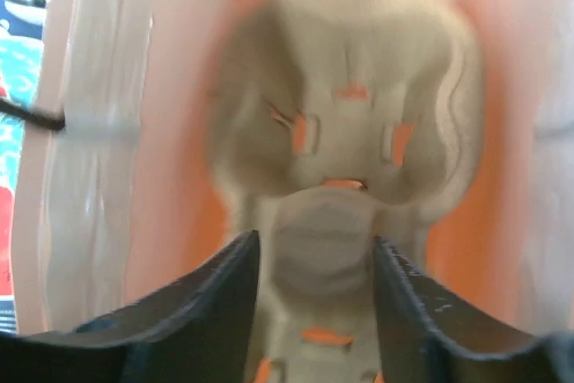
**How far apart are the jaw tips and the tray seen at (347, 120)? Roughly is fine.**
3 in in a straight line.

